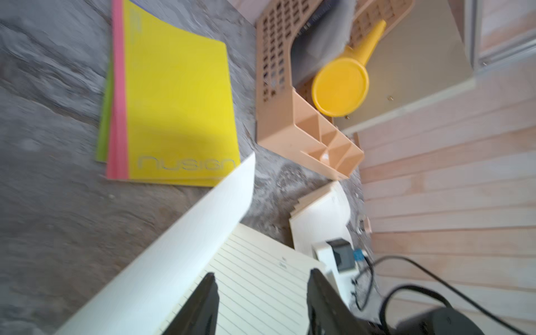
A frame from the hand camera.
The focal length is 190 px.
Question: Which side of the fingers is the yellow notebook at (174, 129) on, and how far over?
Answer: Left 109 millimetres.

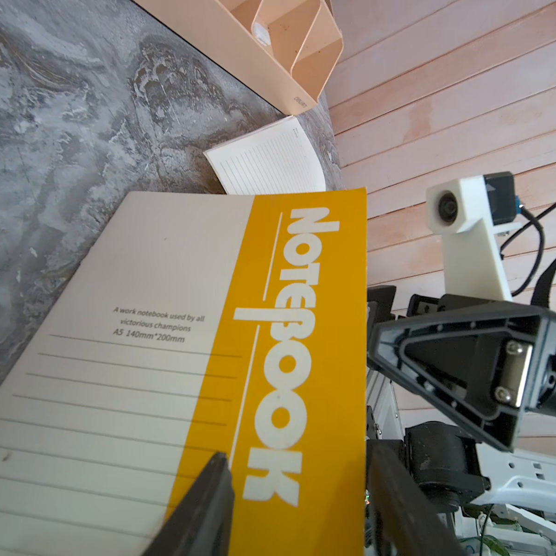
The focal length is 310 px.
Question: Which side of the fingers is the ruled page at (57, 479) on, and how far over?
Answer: Left 79 millimetres.

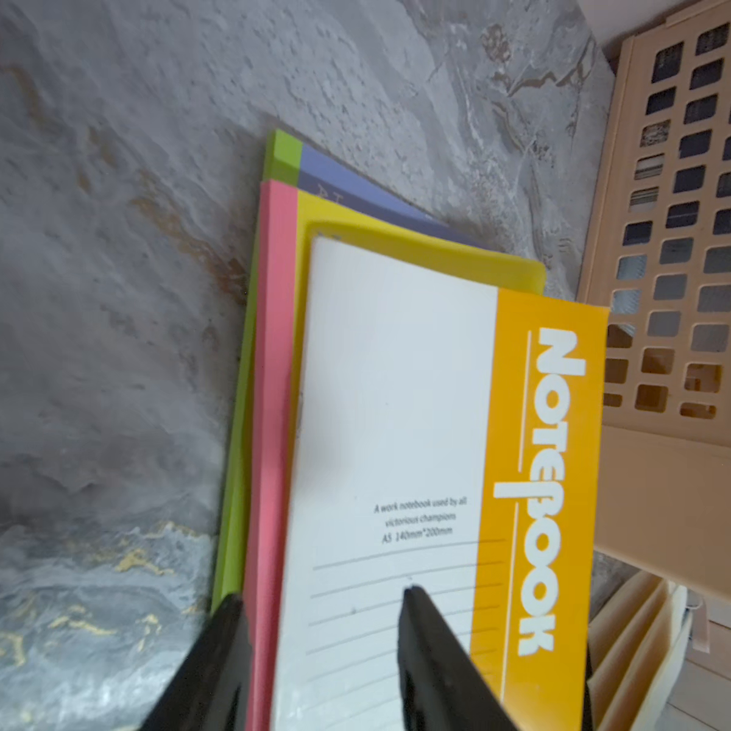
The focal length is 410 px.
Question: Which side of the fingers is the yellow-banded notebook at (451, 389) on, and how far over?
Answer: Right 44 millimetres.

